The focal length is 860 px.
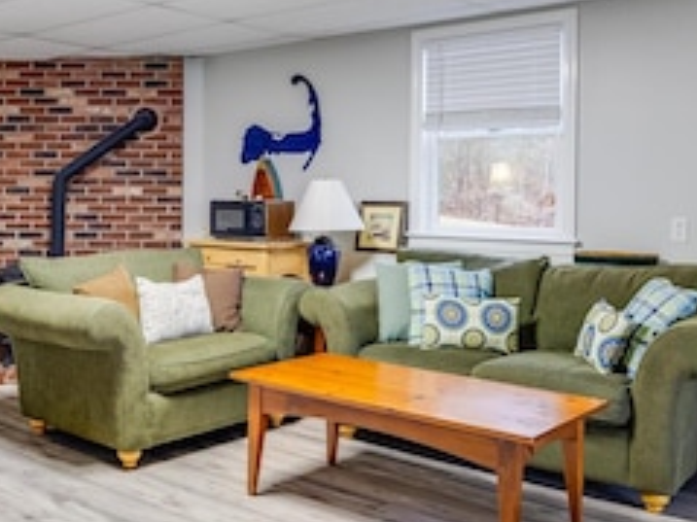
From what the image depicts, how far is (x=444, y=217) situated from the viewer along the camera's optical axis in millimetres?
5388

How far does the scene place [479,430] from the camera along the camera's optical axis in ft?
9.69

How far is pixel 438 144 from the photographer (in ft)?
17.6

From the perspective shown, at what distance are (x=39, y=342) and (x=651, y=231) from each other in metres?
3.08

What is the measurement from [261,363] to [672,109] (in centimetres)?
238

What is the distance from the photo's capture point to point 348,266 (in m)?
5.65

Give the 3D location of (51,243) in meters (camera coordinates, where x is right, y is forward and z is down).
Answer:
(-2.27, 6.29, -0.13)

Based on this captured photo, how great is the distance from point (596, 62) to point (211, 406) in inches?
105

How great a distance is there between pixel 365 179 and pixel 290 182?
0.62 meters

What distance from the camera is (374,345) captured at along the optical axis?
4.51 m

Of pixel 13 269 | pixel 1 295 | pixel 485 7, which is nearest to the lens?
pixel 1 295

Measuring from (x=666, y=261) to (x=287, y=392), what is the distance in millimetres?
2208

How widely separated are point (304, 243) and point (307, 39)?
1350 mm

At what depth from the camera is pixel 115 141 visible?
6272 mm

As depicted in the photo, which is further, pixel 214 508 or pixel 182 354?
pixel 182 354

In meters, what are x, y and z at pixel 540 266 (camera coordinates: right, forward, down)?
(0.91, 4.66, 0.01)

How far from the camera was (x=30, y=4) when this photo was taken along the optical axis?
4299 mm

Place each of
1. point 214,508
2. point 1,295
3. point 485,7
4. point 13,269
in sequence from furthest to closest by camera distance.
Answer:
point 13,269 → point 485,7 → point 1,295 → point 214,508

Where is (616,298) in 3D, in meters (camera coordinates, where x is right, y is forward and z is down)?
(1.18, 4.39, 0.16)

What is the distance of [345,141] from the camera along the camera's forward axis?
5666 millimetres

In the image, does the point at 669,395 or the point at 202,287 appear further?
the point at 202,287

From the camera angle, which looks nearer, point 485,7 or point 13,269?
point 485,7

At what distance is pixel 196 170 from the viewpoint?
6411 mm
